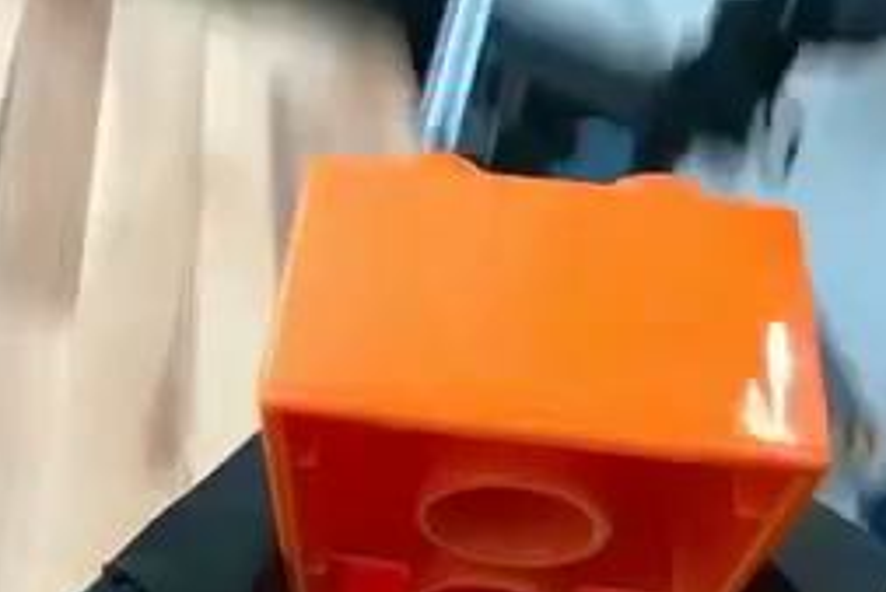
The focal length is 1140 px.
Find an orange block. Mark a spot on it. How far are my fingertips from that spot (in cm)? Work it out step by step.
Where the fingertips would meet: at (477, 488), depth ≈ 11.0 cm
Orange block: at (534, 492), depth ≈ 7.6 cm
Forward = object depth - fingertip depth = 7.6 - 11.0 = -3.4 cm
Right of the fingertips ≈ 0.1 cm
Down from the fingertips ≈ -0.5 cm
Total distance = √(forward² + right² + down²) = √((-3.4)² + 0.1² + (-0.5)²) = 3.4 cm
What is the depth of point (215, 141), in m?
0.570
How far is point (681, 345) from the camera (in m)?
0.067
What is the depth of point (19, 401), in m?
0.413
